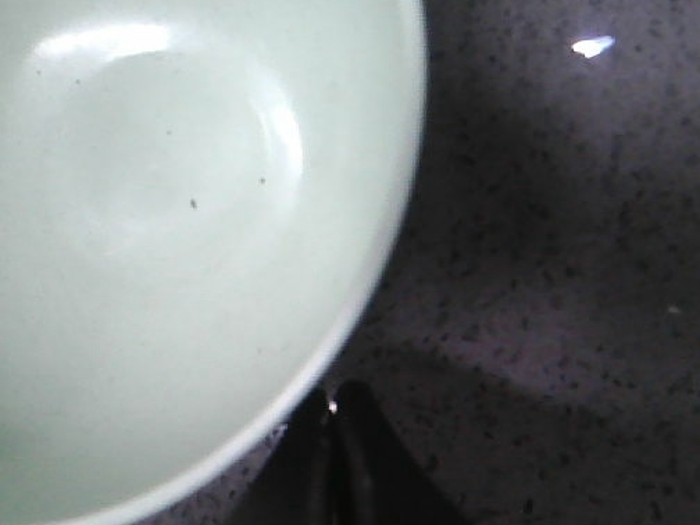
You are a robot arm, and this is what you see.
**Compared with point column 682, row 174, is point column 215, row 413 closer to the camera?**
Yes.

**Camera-to-point column 334, row 407 range?**
10.5 centimeters.

**Now determine: point column 689, row 359 or point column 365, row 238, which is farther from the camera?**
Point column 689, row 359.

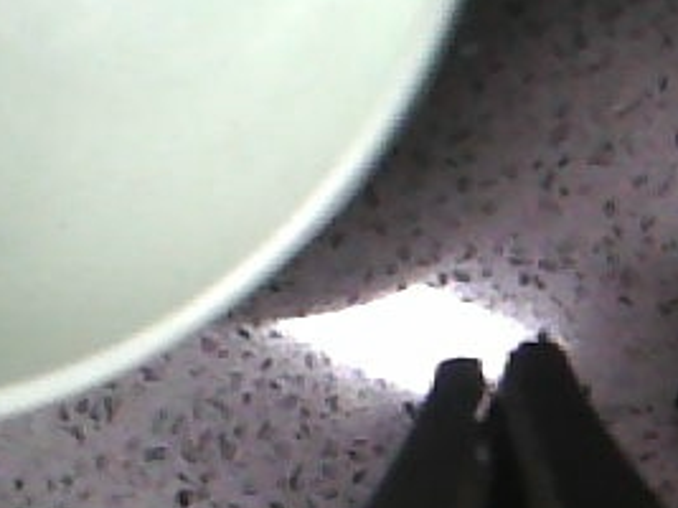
**Camera-to-point column 516, row 275 range?**
17.4 centimeters.

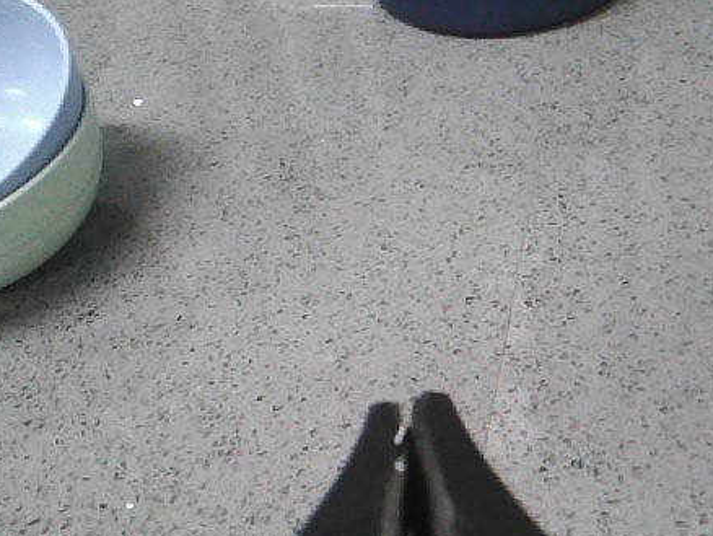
**Camera-to-point column 308, row 38 range?**
44.8 centimeters.

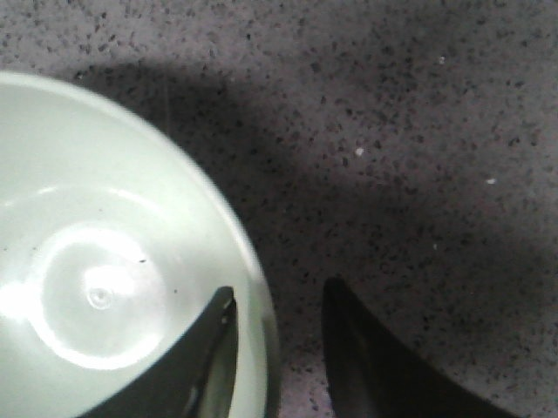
**Camera-to-point column 223, row 62 range?**
14.8 centimeters.

